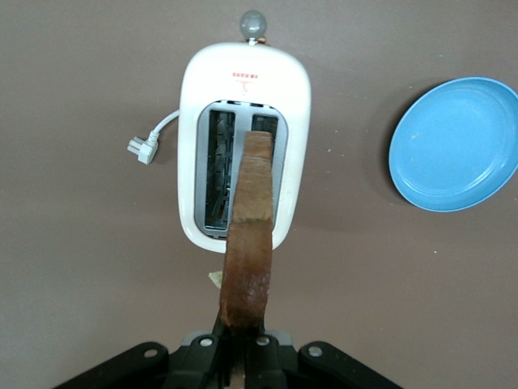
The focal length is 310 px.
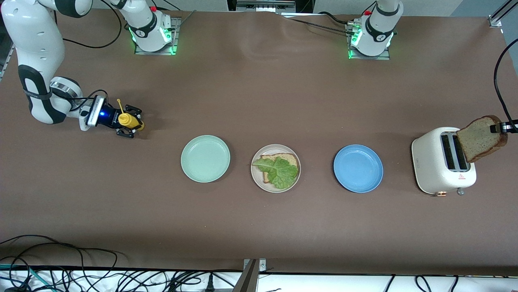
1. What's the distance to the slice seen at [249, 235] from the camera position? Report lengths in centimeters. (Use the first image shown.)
12.4 centimetres.
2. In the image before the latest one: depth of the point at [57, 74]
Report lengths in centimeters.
43.4 centimetres.
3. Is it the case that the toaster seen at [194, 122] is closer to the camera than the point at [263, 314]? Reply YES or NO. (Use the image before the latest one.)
NO.
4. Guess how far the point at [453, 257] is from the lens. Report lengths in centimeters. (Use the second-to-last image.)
55.0 centimetres.
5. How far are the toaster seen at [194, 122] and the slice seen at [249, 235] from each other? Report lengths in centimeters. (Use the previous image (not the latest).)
20.6 centimetres.
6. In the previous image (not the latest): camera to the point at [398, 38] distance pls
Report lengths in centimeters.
41.8 centimetres.
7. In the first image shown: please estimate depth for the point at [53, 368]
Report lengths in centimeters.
65.6 centimetres.
